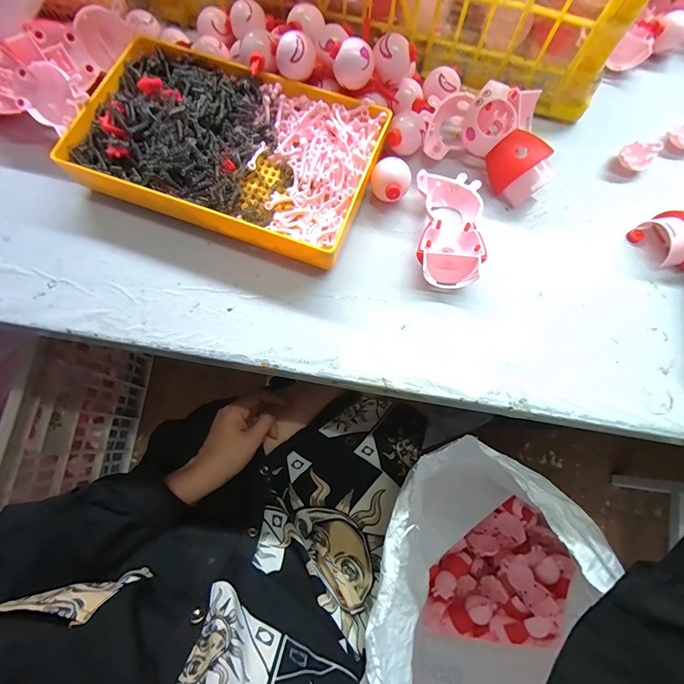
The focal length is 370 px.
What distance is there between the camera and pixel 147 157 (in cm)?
29.6

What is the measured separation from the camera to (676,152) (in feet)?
1.173

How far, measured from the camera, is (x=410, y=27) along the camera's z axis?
1.103ft

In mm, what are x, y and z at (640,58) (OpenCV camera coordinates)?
(296, -281, 365)

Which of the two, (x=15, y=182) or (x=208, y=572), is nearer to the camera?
(x=208, y=572)

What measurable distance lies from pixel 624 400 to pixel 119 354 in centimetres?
105.2

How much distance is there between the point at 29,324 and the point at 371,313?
0.917ft

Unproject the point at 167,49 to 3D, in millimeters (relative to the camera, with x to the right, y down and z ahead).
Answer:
(-157, -264, 331)

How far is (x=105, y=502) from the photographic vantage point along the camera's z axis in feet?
1.180

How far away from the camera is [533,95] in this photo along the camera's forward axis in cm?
33.1

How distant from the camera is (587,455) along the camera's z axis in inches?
38.97

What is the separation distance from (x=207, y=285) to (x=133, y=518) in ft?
0.818

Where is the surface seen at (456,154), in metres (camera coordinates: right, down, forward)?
(0.108, -0.175, 0.344)

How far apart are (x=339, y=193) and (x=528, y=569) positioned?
0.801 meters

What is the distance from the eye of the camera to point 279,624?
0.273 m

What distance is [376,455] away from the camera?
46.6cm

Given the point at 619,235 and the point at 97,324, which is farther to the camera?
the point at 619,235

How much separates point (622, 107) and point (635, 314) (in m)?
0.231

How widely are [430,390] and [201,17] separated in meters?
0.413

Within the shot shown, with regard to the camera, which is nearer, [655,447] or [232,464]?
[232,464]

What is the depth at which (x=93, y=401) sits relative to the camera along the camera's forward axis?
0.839 metres

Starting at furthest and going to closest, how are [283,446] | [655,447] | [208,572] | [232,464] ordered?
1. [655,447]
2. [283,446]
3. [232,464]
4. [208,572]

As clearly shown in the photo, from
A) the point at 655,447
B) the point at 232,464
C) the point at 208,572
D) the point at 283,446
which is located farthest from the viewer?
the point at 655,447
